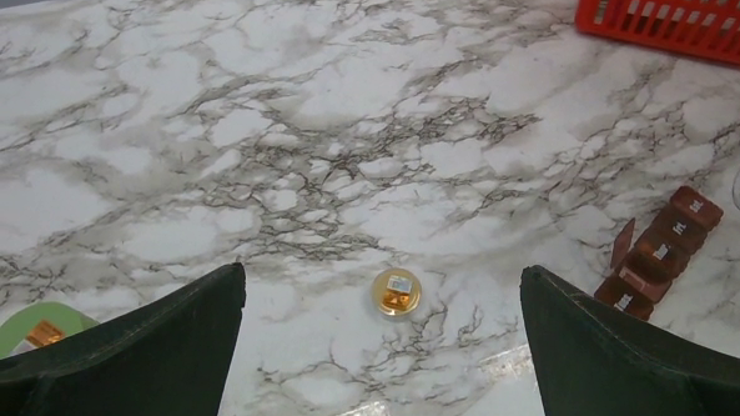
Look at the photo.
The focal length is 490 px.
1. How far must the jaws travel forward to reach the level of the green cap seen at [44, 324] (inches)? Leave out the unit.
1.7
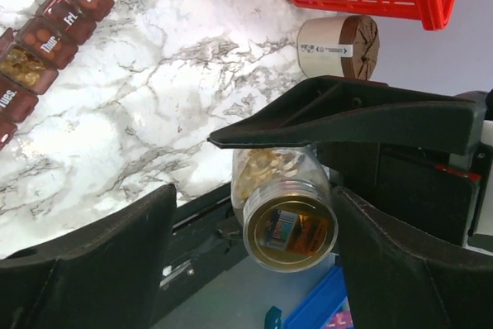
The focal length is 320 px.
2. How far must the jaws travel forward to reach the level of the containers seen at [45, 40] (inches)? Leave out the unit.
6.5
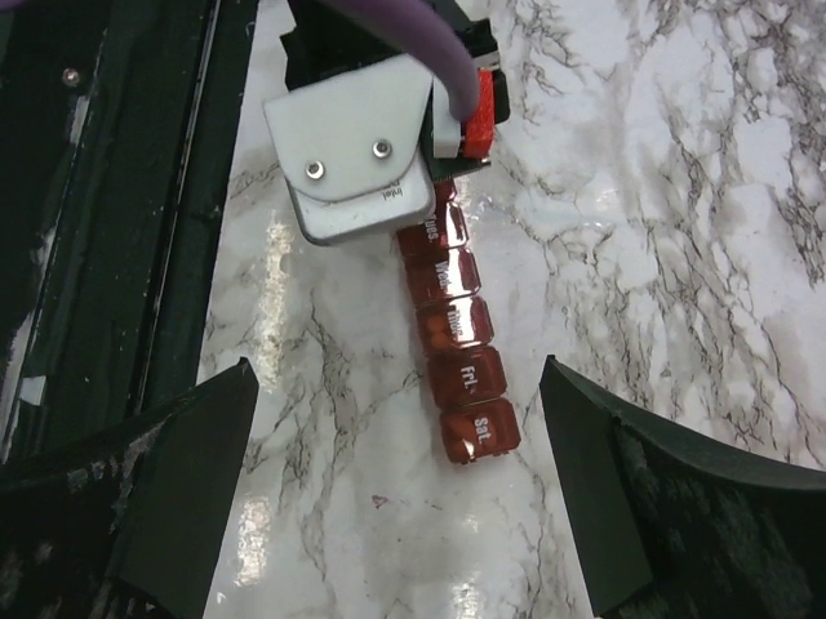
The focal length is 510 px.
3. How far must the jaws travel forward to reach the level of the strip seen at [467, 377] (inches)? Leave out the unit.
2.5
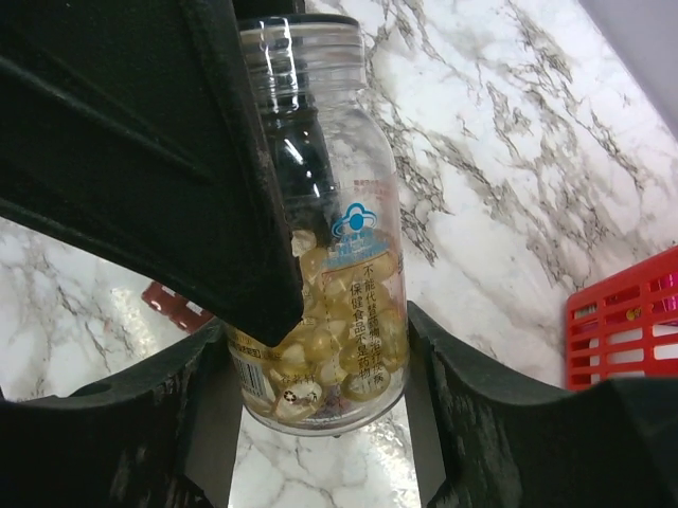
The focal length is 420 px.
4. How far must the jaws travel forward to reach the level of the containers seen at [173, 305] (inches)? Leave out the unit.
4.3
